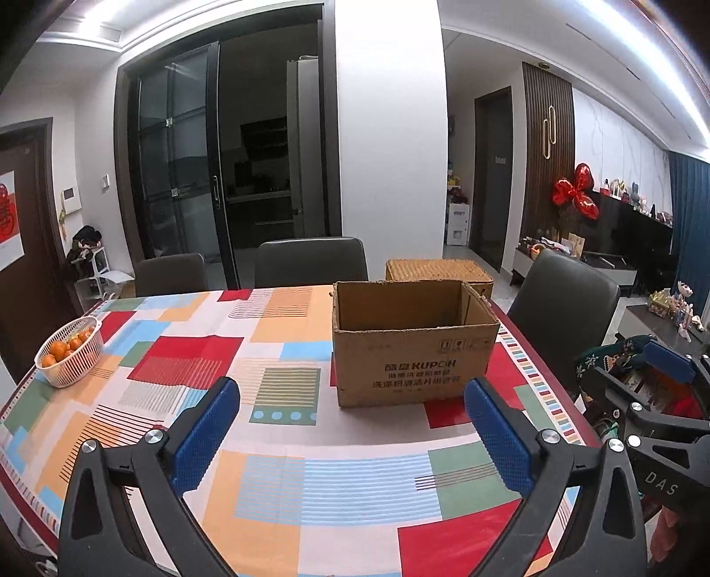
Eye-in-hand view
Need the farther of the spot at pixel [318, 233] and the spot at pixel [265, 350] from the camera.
The spot at pixel [318, 233].
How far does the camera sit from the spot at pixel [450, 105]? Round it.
3.2 metres.
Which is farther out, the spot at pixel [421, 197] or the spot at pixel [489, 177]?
The spot at pixel [489, 177].
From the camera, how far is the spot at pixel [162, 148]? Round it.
1.3 metres.
